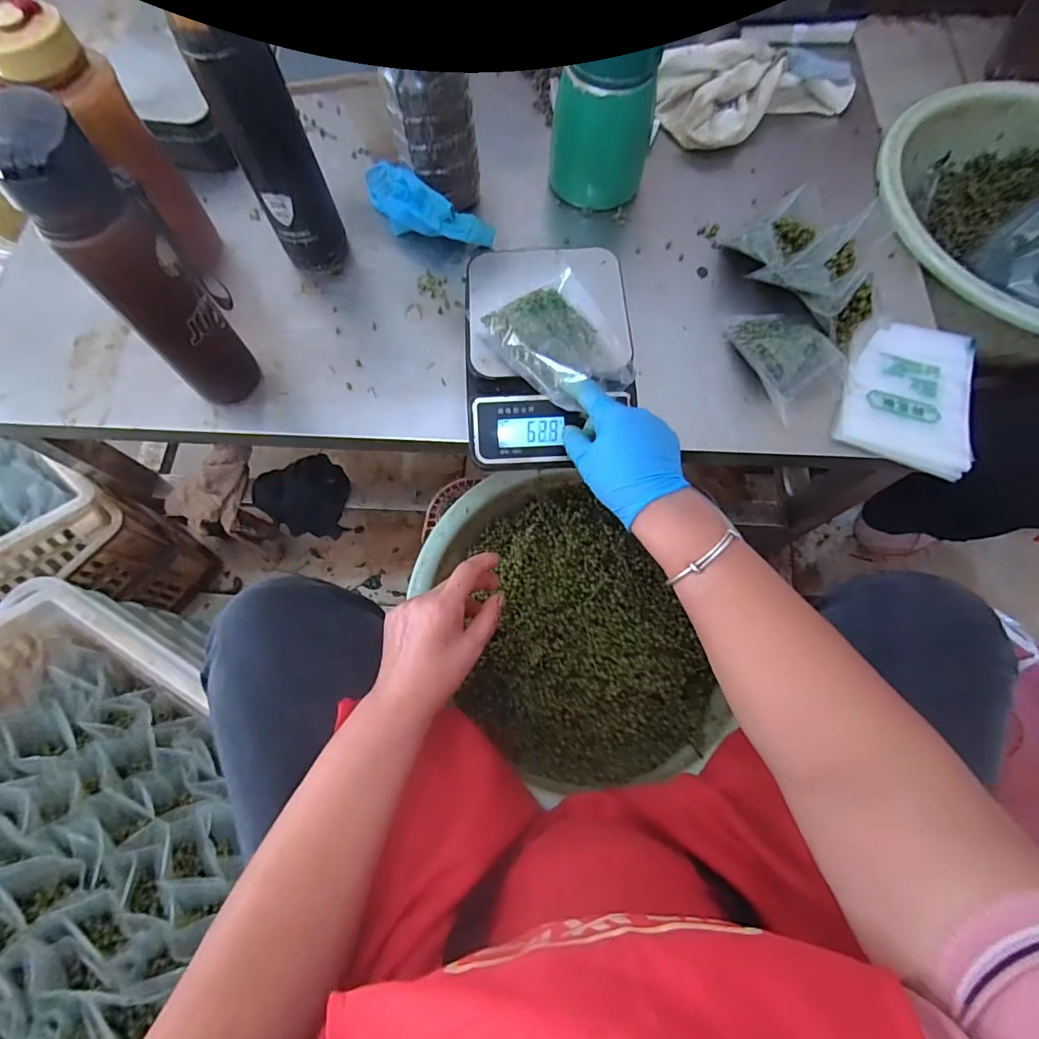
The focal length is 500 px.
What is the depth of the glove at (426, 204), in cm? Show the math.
Opposite edges: (371, 167), (490, 248)
Actual span ≈ 15.8 cm
Span in the image = √((490 − 371)² + (248 − 167)²) = 144 px
Depth = focal length × actual span ÷ span in the image = 500 × 15.8 ÷ 144 = 54.9 cm
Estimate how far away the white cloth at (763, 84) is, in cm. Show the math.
Opposite edges: (654, 110), (855, 79)
Actual span ≈ 24.8 cm
Span in the image = √((855 − 654)² + (110 − 79)²) = 203 px
Depth = focal length × actual span ÷ span in the image = 500 × 24.8 ÷ 203 = 61.1 cm
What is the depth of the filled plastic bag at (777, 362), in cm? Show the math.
Opposite edges: (736, 317), (808, 389)
Actual span ≈ 9.6 cm
Span in the image = √((808 − 736)² + (389 − 317)²) = 102 px
Depth = focal length × actual span ÷ span in the image = 500 × 9.6 ÷ 102 = 47.1 cm
